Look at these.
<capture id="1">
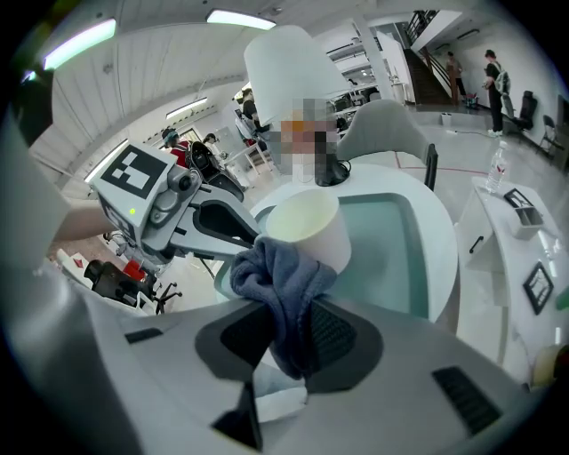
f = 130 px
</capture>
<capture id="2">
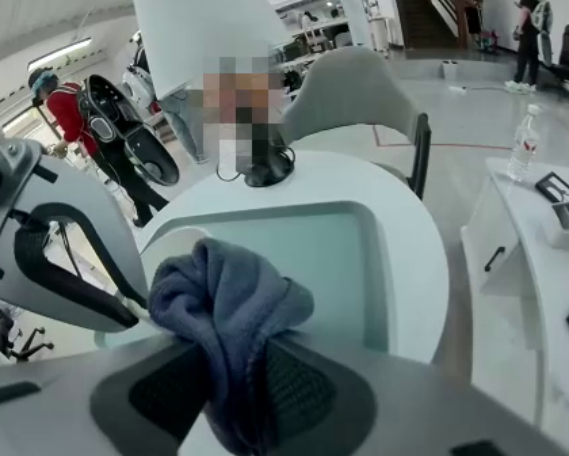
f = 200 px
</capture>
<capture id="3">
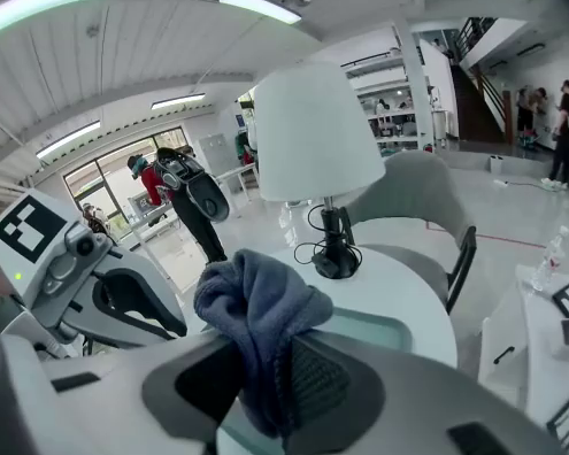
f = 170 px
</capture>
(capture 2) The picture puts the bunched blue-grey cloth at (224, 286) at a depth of 9 cm.
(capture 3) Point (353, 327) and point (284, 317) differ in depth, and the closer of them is point (284, 317).
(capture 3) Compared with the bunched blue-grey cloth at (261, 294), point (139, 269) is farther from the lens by 4 cm.
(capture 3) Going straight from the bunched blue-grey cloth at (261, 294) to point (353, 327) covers 22 cm.
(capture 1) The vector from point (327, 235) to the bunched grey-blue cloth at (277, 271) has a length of 6 cm.
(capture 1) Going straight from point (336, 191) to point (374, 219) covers 13 cm.
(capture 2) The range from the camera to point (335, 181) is 31 cm.
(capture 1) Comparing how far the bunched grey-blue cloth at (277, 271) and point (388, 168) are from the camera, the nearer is the bunched grey-blue cloth at (277, 271).
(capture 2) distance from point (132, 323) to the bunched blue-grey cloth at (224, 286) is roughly 7 cm
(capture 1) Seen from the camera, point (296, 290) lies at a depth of 9 cm.
